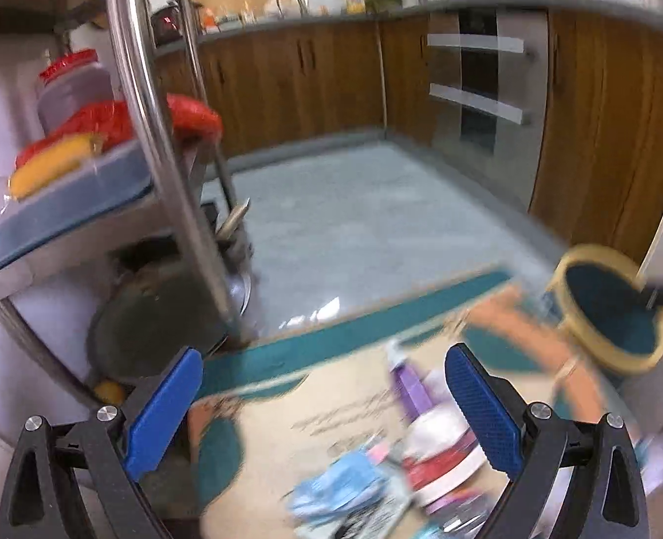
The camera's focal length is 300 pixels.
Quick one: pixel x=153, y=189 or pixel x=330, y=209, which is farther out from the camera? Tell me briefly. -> Farther: pixel x=330, y=209
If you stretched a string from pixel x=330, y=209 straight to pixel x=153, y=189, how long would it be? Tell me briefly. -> roughly 90.6 centimeters
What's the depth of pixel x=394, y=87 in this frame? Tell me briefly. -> That's 133.4 centimeters.
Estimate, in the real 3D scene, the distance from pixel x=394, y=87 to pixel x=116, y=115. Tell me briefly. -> Straight line: 142.1 centimeters.
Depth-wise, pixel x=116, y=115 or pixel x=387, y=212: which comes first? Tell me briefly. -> I'd say pixel x=116, y=115.
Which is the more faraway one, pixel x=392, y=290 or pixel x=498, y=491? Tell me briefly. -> The more distant is pixel x=392, y=290.
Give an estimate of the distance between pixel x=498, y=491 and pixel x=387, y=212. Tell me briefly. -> About 95.7 centimeters.
